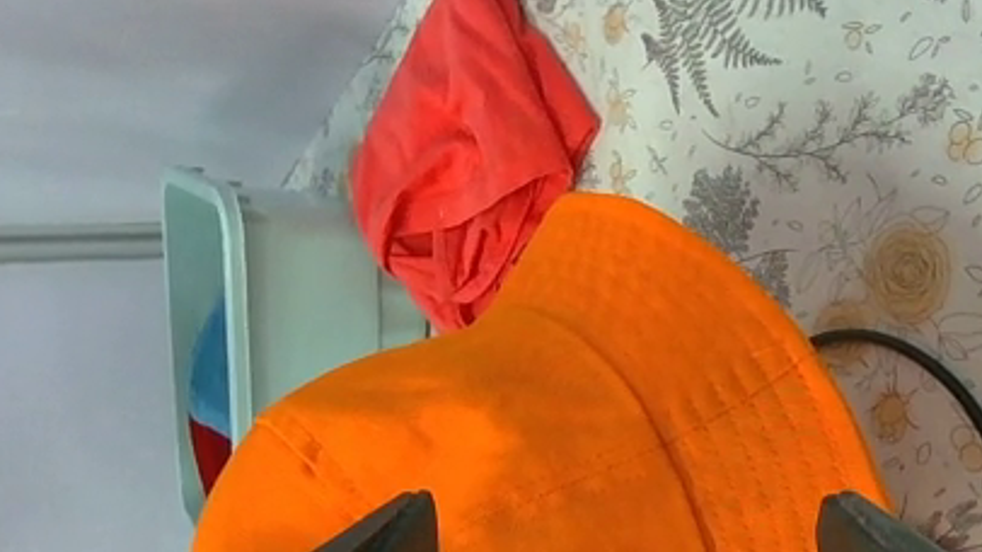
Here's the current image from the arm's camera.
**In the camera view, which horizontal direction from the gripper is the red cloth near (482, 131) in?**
left

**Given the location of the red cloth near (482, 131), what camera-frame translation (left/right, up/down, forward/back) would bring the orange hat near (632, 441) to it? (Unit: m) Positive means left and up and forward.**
+0.083, +0.153, +0.279

